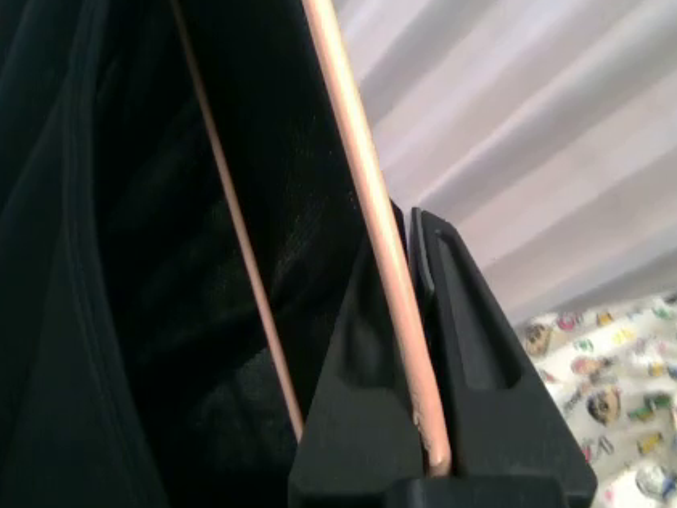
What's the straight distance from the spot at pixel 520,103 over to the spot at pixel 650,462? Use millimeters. 942 mm
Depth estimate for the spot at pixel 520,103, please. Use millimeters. 1197 mm
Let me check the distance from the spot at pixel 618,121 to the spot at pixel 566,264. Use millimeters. 345 mm
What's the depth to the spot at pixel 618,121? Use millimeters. 1047 mm
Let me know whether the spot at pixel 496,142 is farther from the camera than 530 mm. yes
